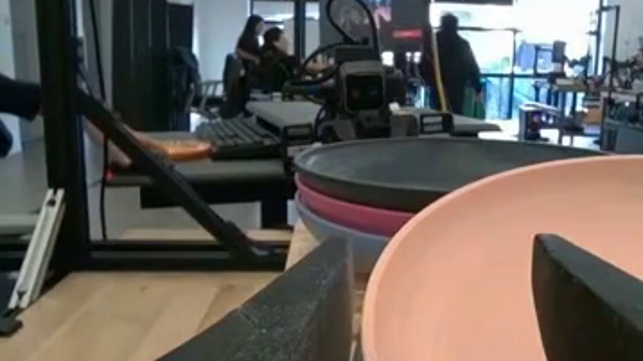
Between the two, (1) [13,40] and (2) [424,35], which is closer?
(2) [424,35]

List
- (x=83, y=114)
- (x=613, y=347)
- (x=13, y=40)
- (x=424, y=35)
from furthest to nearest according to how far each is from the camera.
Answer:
1. (x=13, y=40)
2. (x=424, y=35)
3. (x=83, y=114)
4. (x=613, y=347)

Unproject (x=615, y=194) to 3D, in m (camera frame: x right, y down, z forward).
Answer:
(0.113, 0.006, 0.212)

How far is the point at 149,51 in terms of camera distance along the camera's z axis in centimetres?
530.9

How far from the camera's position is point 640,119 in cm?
475.4

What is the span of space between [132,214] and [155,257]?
23.3 cm

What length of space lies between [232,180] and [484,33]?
192.81 inches

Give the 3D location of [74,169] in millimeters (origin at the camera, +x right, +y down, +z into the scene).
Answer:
(-307, -15, 773)

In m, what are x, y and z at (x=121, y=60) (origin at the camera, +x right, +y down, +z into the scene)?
(-1.654, -1.013, 5.060)

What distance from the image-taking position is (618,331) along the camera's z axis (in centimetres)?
7.1

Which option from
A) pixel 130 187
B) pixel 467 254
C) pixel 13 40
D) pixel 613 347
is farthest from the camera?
pixel 13 40

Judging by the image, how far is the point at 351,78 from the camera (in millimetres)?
603

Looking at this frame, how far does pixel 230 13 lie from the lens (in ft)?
18.047

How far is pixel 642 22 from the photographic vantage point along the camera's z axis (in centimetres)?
530.0

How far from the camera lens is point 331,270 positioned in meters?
0.088

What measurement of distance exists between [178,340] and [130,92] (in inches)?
190.34

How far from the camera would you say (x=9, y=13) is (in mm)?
5048

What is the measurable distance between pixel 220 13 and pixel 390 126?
5.240m

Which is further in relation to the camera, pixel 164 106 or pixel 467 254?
pixel 164 106

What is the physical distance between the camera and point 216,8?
5.515 meters

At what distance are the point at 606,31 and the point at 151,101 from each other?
4335 mm

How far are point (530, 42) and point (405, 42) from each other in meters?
4.708

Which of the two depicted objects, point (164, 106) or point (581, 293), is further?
point (164, 106)
